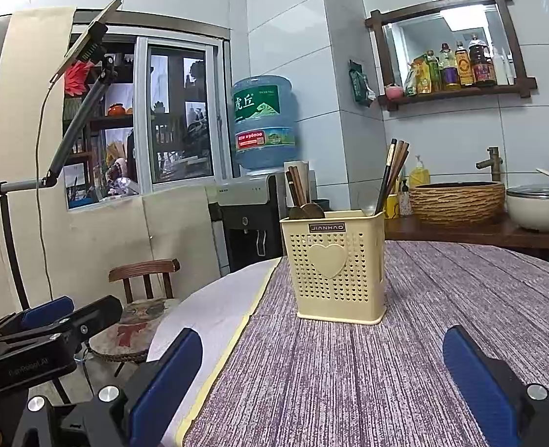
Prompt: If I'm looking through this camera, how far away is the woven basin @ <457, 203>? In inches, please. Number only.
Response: 33.1

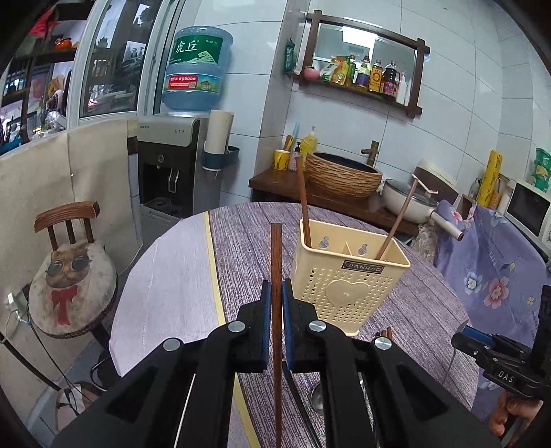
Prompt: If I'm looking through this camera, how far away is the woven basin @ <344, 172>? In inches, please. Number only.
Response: 31.8

